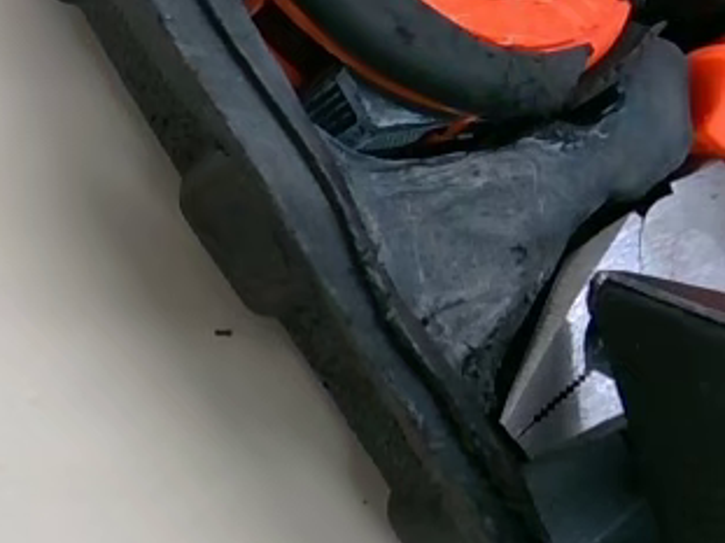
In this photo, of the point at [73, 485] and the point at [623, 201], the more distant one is the point at [623, 201].
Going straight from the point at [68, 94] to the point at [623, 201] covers 8 cm.
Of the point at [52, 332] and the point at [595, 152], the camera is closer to the point at [52, 332].
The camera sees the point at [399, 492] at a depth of 11 cm.
